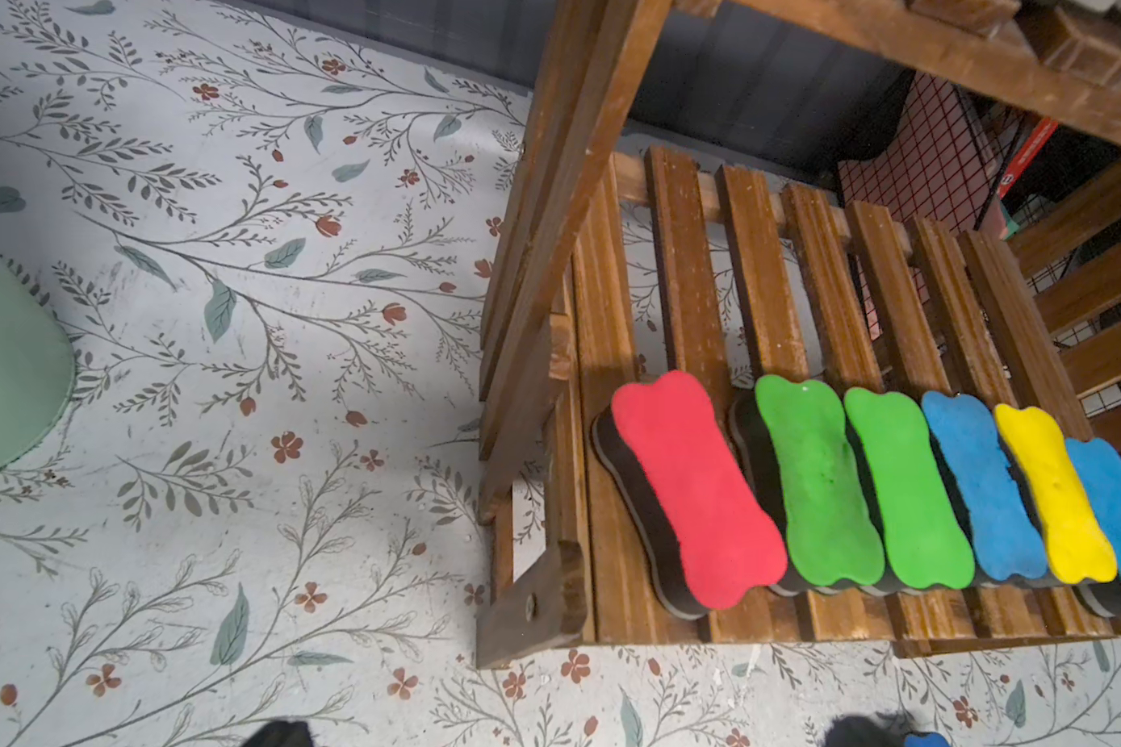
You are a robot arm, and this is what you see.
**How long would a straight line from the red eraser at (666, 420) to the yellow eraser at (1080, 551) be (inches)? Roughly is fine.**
7 in

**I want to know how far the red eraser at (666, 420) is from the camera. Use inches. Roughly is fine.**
7 in

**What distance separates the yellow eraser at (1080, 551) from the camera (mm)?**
202 mm

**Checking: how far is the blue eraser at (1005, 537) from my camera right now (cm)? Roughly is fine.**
19 cm

